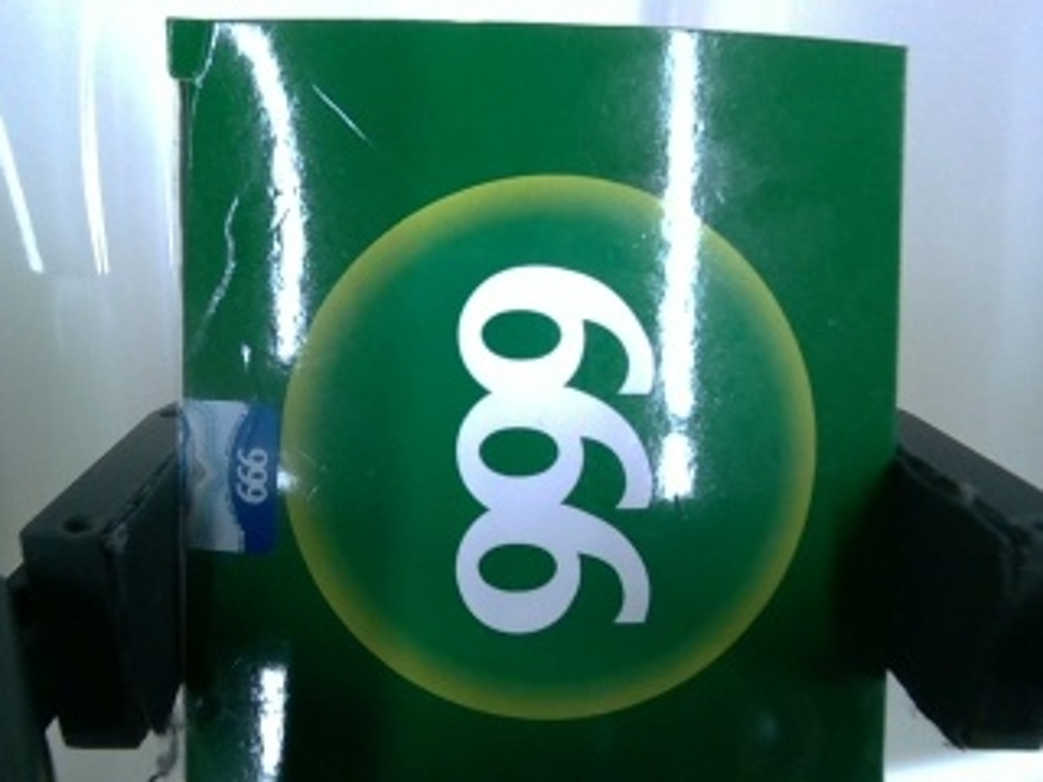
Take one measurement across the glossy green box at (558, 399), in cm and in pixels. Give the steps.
Physical size ≈ 7.7 cm
Endpoints: (187, 399), (891, 399)
Size in pixels = 891 - 187 = 704 px
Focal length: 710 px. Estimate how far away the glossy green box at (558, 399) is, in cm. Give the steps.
Depth = focal length · physical size / size in pixels = 710 · 7.7 / 704 = 7.8 cm
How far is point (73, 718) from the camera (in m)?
0.071
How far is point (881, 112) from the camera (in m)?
0.076
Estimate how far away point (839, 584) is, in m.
0.080
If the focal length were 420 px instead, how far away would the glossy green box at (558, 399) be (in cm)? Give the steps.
Depth = focal length · physical size / size in pixels = 420 · 7.7 / 704 = 4.6 cm
